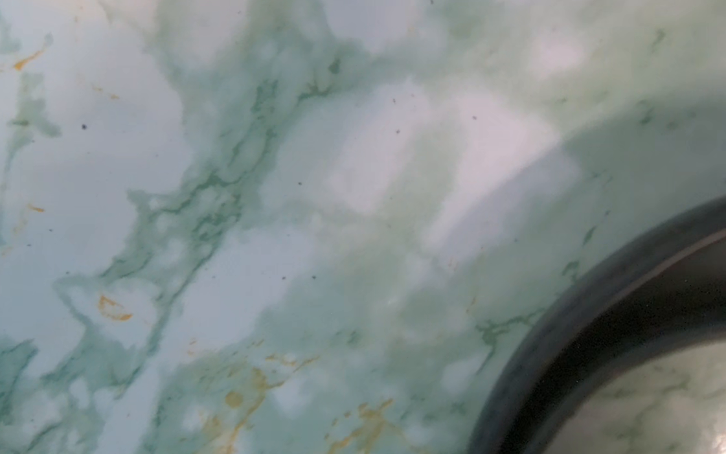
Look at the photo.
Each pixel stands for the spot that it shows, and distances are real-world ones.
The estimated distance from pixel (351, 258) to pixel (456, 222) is 2.6 centimetres.
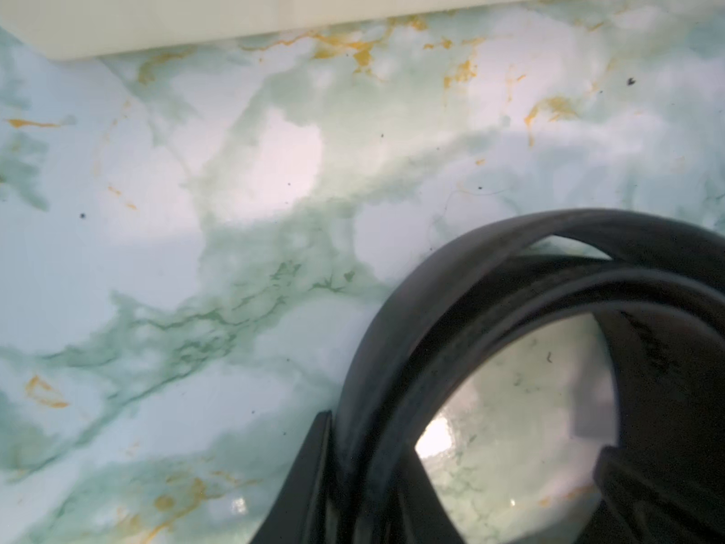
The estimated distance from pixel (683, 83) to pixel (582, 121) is 4.9 centimetres.
